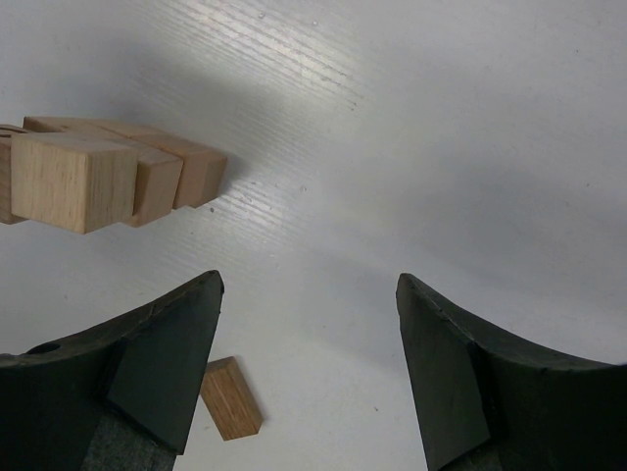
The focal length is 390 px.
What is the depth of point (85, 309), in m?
0.291
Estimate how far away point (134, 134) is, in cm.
19.3
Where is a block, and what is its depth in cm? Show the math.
Location: (225, 392)
Endpoints: (209, 409), (249, 390)
Size in the image = √((249 - 209)² + (409 - 390)²) = 44 px
True size ≈ 3.3 cm
Depth = focal length × true size / size in the image = 390 × 3.3 / 44 = 29.2 cm
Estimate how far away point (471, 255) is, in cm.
24.1
